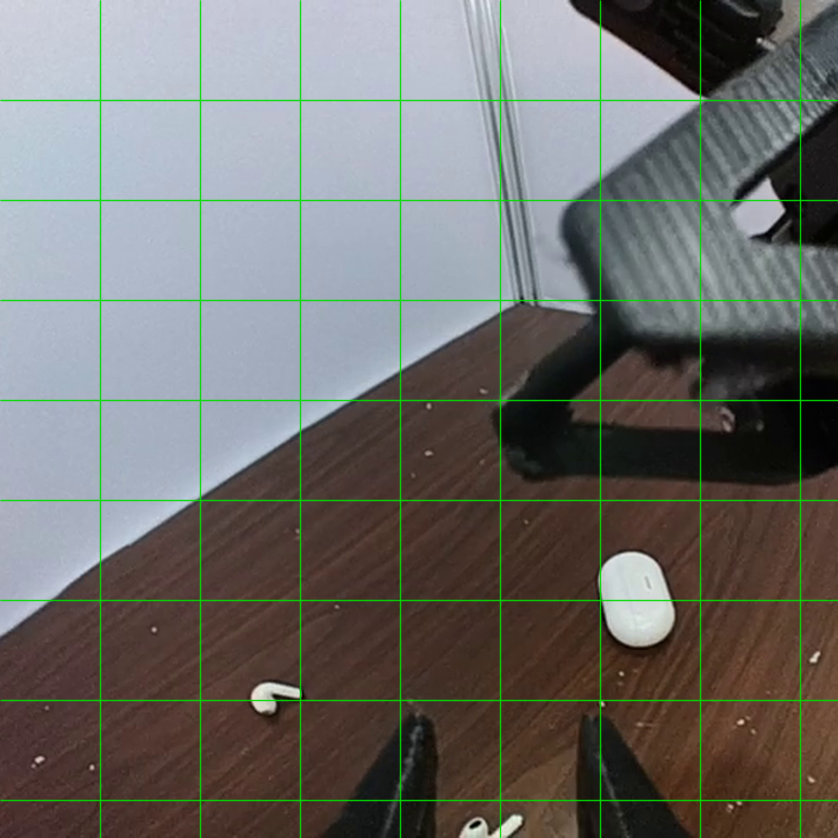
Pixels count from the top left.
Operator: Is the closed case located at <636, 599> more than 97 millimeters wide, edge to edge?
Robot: No
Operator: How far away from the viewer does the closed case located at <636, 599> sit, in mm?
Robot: 322 millimeters
